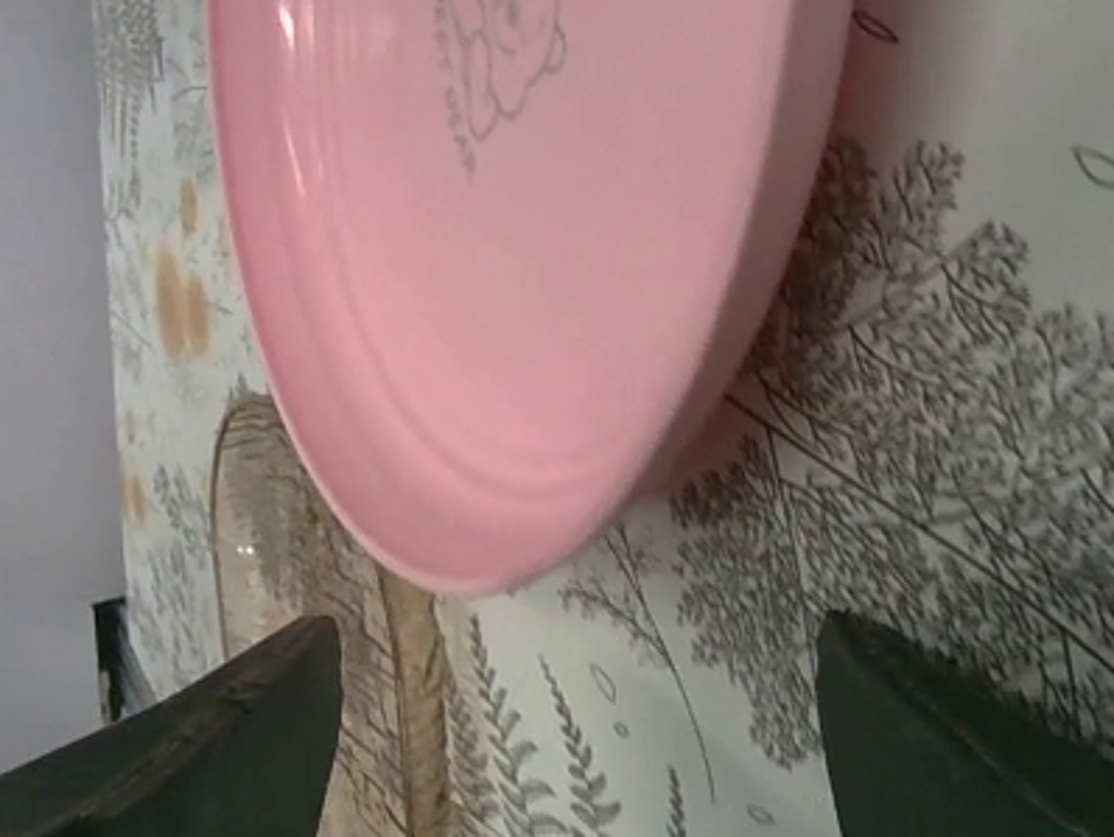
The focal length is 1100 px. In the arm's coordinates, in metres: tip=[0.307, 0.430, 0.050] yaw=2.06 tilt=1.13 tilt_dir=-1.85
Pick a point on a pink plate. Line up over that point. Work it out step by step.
Pink plate: pixel (527, 54)
Going straight down, the gripper lands at: (759, 606)
Error right in the picture ~ -0.056 m
Error up in the picture ~ 0.089 m
Picture right, in the arm's axes = (cos(yaw), sin(yaw)) = (cos(2.06), sin(2.06)) = (-0.470, 0.883)
Picture up, in the arm's axes = (-sin(yaw), cos(yaw)) = (-0.883, -0.470)
Move = error right * picture right + error up * picture up = -0.056 * (-0.470, 0.883) + 0.089 * (-0.883, -0.470) = (-0.052, -0.091) m
Goal = tip + move = (0.307, 0.430) + (-0.052, -0.091) = (0.255, 0.339) m
Length of the move = sqrt((-0.052)**2 + (-0.091)**2) = 0.105 m
Lined up before moving (within 0.02 m)? 0.105 >= 0.02, so no
